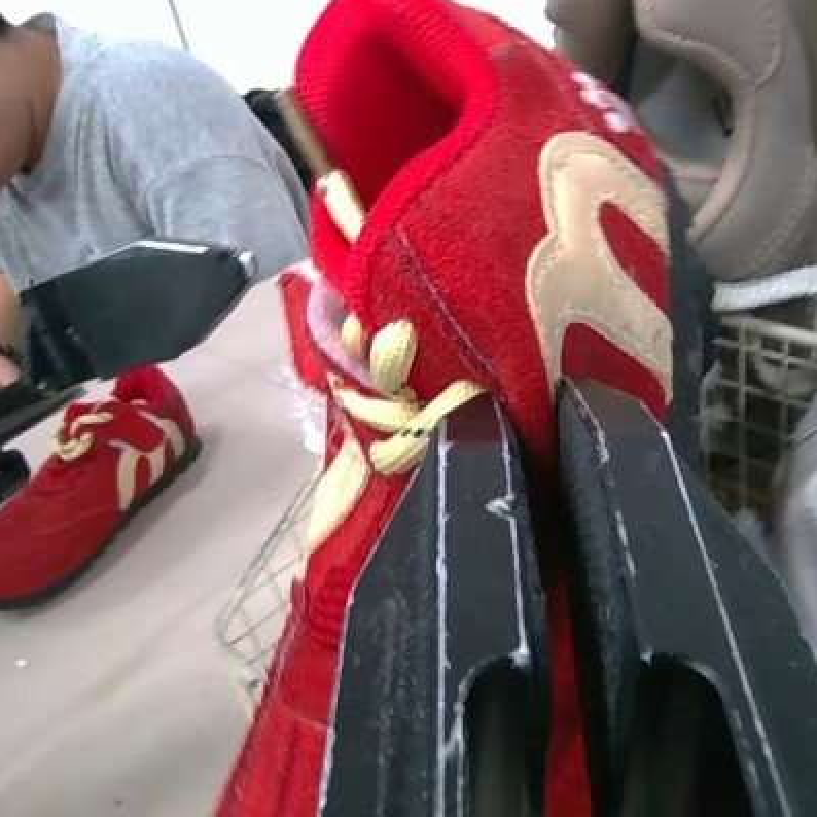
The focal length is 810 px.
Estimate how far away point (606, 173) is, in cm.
11.4
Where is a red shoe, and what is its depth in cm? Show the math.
Location: (122, 447)
Edges: (45, 461), (117, 532)
Size in the image = √((117 − 45)² + (532 − 461)²) = 101 px
Physical size ≈ 5.9 cm
Distance = focal length × physical size / size in the image = 810 × 5.9 / 101 = 47.3 cm
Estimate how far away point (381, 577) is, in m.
0.066
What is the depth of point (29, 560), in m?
0.416
